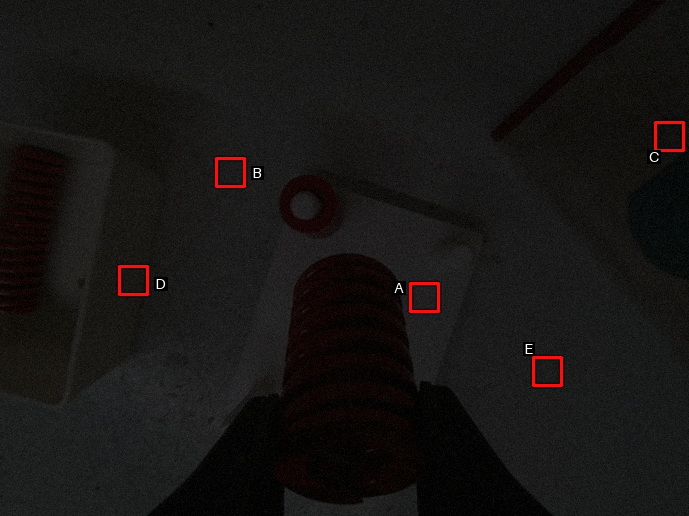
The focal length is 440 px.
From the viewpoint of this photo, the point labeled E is 281 mm away.
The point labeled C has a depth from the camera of 263 mm.
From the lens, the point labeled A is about 281 mm away.
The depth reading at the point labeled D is 277 mm.
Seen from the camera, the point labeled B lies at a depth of 290 mm.
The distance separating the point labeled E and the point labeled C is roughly 158 mm.
